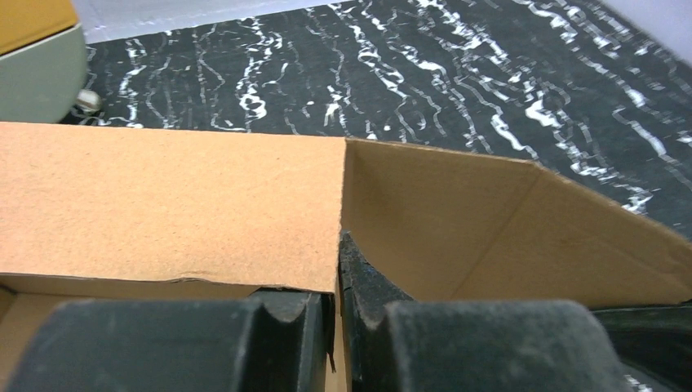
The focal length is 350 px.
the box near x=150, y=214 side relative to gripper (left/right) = left
